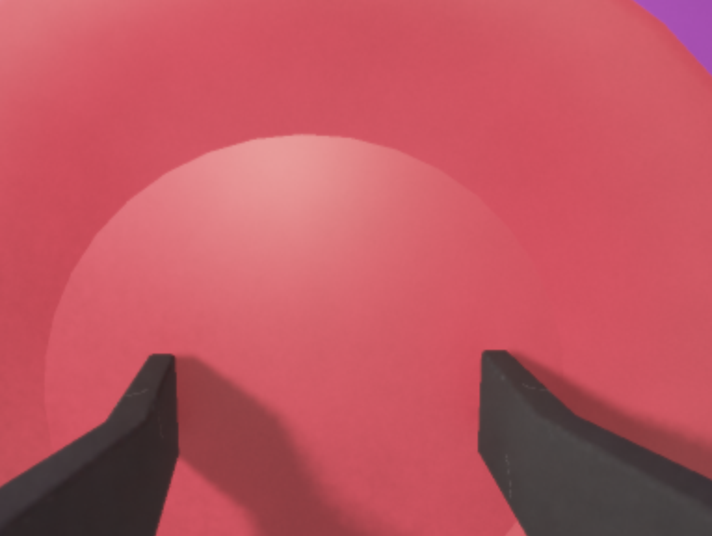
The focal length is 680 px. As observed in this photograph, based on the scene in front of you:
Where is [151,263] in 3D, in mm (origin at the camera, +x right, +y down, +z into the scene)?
(-44, -1, 145)

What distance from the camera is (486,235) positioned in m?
0.152

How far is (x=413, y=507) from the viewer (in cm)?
16.5

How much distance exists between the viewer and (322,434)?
0.158 m

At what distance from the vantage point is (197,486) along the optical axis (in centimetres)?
15.8

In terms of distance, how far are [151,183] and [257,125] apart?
2.6cm

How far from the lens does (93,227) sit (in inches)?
5.55

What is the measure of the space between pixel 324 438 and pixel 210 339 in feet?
0.113

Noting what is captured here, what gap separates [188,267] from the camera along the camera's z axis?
14.6cm

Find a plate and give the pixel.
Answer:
(302, 270)

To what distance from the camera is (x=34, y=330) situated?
144 mm

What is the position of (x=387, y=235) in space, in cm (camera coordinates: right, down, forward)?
(0.7, -0.7, 14.9)

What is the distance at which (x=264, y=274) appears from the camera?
14.8 centimetres
